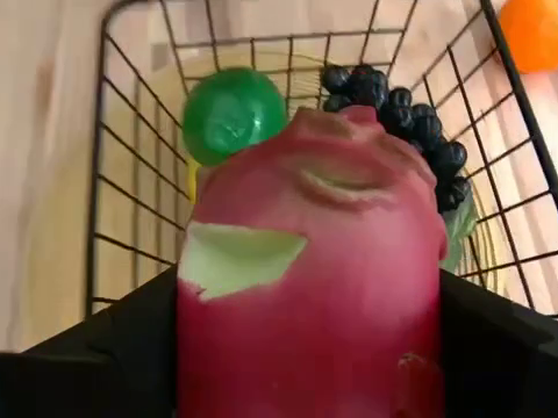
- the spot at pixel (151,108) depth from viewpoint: 0.323 meters
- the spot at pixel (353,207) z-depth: 0.076 meters
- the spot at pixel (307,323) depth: 0.071 meters
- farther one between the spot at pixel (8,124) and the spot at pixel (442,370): the spot at pixel (8,124)
